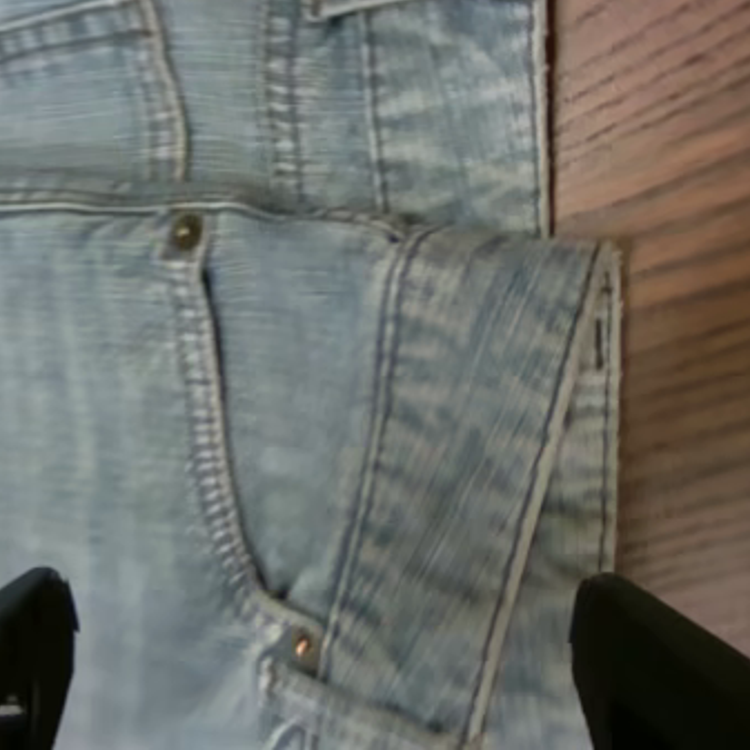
<question>In this image, how far are the gripper's fingertips from the denim shorts at 101,297? No need to be exact. Tell me briefly.</question>
<answer>That's about 15 cm.</answer>
